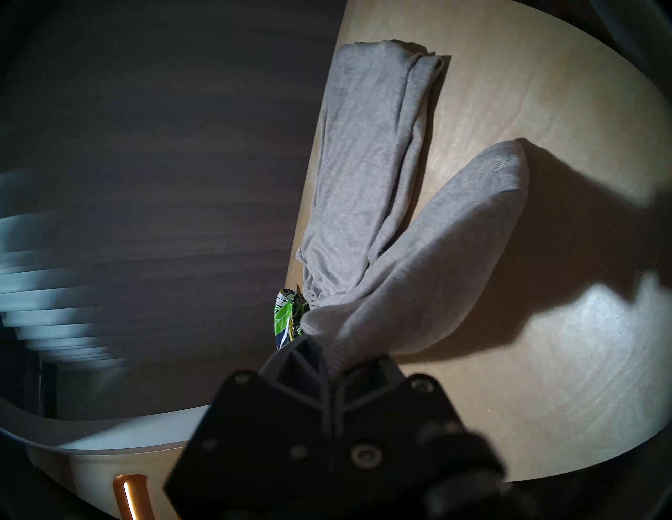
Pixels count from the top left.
Which object lies further away from the lens, the point at <307, 160> or the point at <407, 393>?
Answer:
the point at <307, 160>
depth from camera for the point at <489, 227>
Answer:
0.126 m
Report the depth value at the point at <347, 444>.
Answer:
0.054 m
